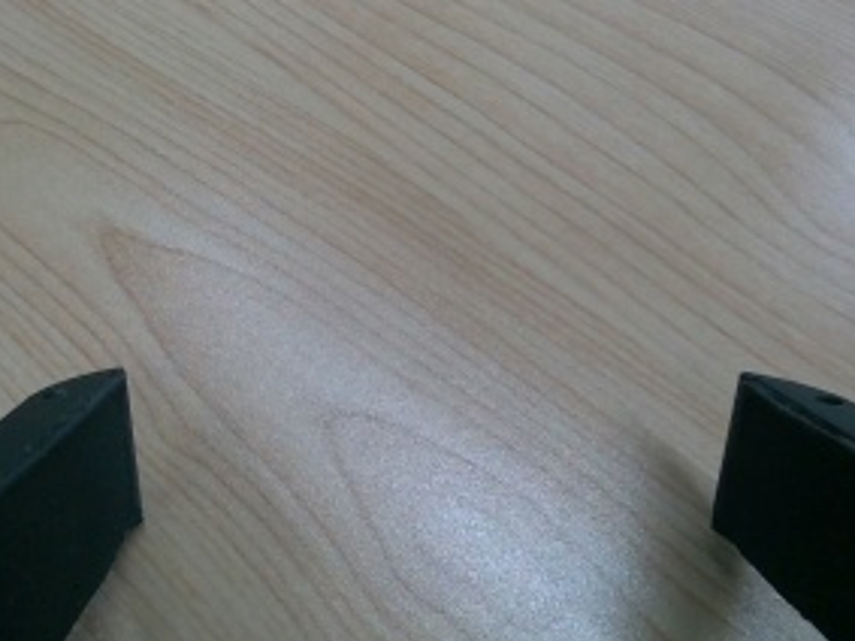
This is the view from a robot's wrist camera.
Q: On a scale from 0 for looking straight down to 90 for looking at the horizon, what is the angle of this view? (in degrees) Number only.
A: 34
